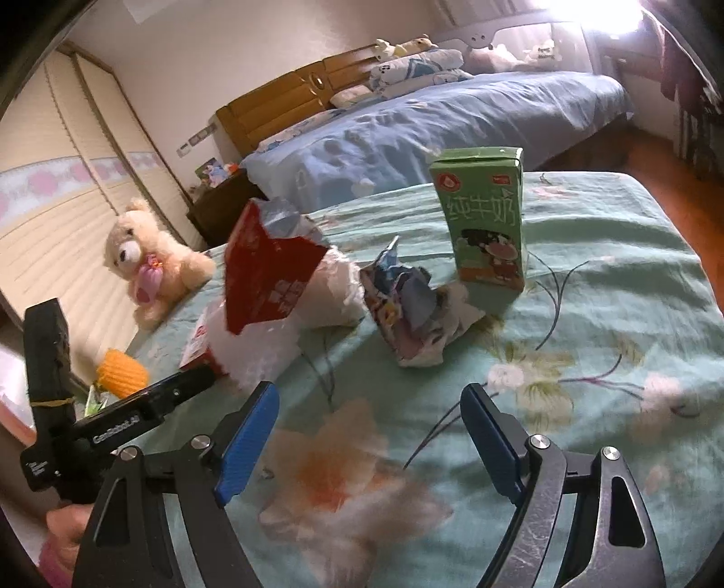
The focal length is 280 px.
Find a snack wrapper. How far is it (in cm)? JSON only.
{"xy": [418, 319], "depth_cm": 15.2}
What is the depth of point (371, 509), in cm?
10.9
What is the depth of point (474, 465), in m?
0.106
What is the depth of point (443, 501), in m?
0.101
